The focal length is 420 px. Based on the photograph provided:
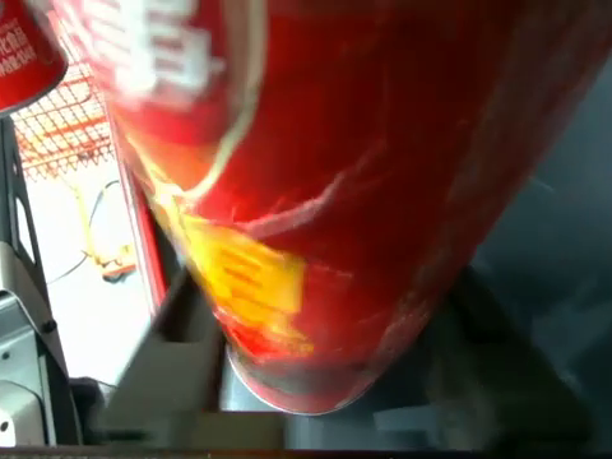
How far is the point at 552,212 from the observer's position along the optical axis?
0.211 m

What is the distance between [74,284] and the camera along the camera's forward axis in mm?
1152

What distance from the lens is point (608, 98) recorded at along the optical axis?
23.8 cm

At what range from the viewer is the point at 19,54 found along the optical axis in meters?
0.154

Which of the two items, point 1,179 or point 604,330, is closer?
point 604,330

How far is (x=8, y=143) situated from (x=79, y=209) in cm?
96.1

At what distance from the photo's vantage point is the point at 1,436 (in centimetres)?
26.3

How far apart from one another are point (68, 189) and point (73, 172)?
0.069 metres

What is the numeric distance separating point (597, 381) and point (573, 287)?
0.135 ft

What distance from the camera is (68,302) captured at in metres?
1.129

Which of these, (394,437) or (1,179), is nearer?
(394,437)

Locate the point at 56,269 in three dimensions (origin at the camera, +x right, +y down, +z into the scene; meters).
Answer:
(-0.727, 0.118, 1.186)

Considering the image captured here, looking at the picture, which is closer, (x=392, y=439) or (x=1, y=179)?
(x=392, y=439)

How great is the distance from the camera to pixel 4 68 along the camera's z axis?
152mm

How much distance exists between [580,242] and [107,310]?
1130 mm

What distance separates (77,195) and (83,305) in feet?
1.291

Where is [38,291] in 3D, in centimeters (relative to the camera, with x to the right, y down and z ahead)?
(-23.4, 5.4, 35.5)

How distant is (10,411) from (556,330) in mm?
333

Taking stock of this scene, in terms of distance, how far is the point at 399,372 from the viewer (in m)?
0.177

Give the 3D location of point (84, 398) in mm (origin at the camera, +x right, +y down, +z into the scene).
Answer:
(-191, 146, 351)

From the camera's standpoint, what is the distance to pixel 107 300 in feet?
3.636
